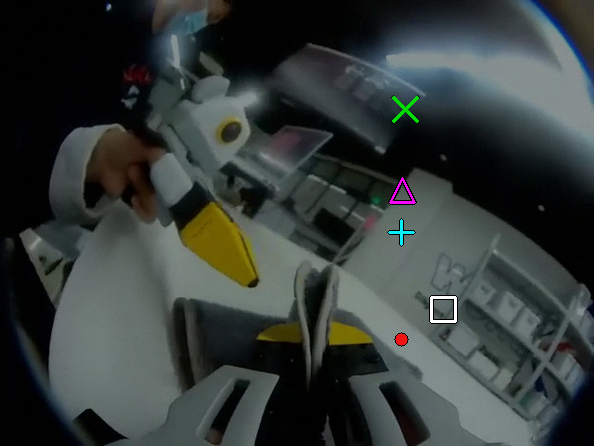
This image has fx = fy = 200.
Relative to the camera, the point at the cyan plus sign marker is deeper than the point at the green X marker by 205 cm.
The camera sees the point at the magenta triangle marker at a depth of 278 cm.
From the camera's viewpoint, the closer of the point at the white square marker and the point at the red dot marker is the point at the red dot marker.
